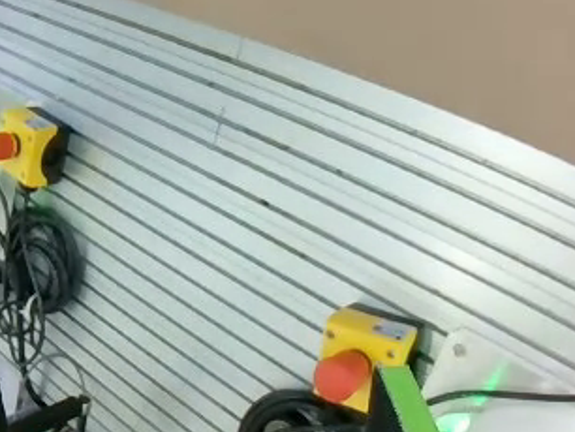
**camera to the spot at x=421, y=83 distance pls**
425 mm

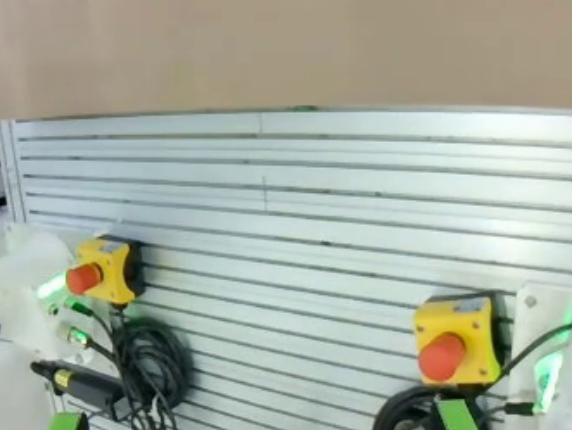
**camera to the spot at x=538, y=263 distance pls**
579 mm

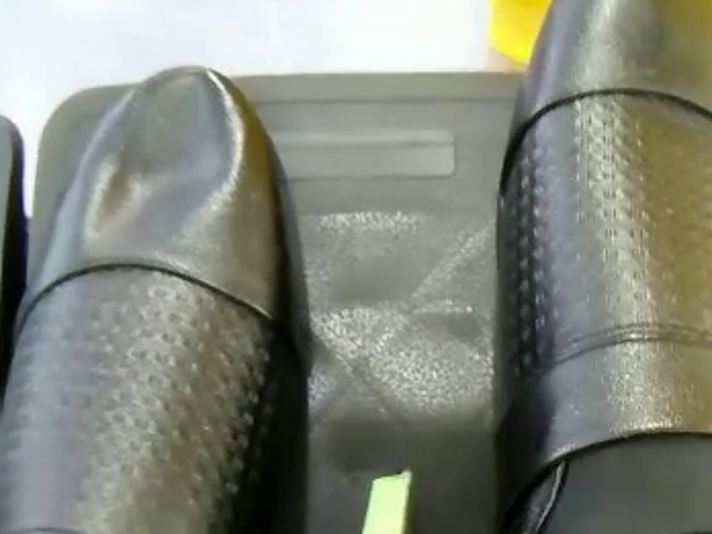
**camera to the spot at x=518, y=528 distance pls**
130 mm

